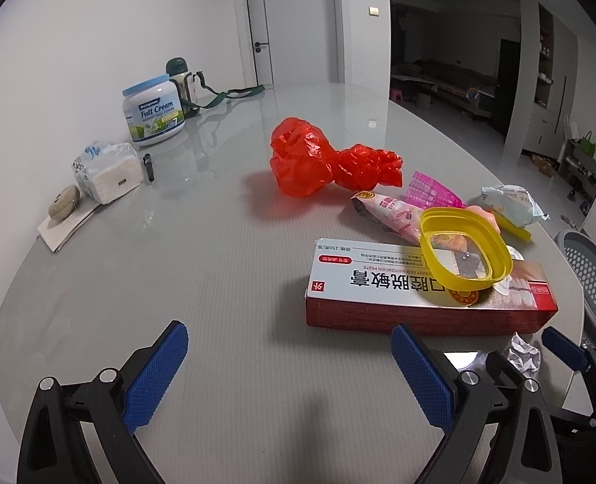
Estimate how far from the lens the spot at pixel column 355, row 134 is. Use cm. Around 43.2 cm
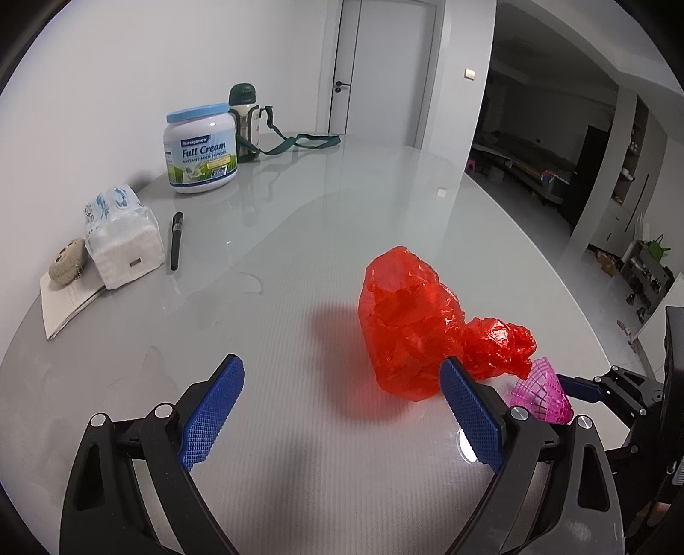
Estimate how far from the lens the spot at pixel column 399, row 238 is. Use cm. Around 35.0 cm
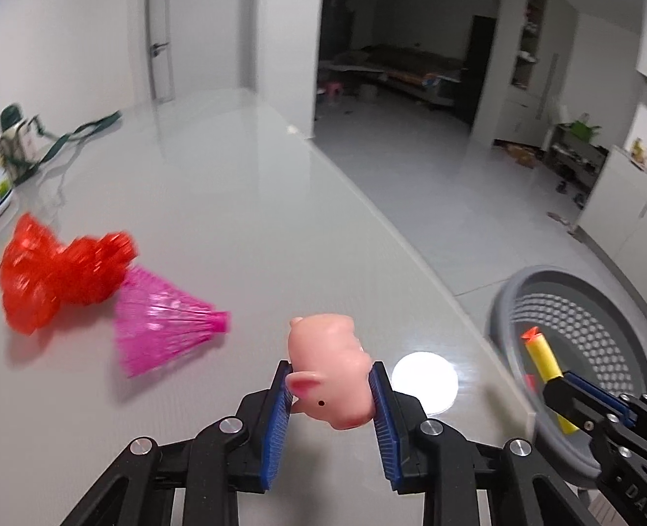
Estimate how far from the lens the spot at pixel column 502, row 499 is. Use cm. Around 4.7 cm
